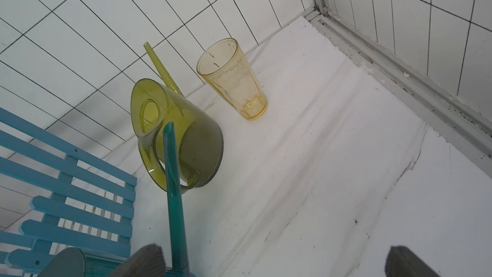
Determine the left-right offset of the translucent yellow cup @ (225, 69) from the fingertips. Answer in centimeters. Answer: left 8.6 centimetres
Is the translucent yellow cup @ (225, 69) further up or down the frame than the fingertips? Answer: up
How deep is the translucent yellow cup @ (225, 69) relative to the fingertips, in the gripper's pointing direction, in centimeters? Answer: 30.2 centimetres
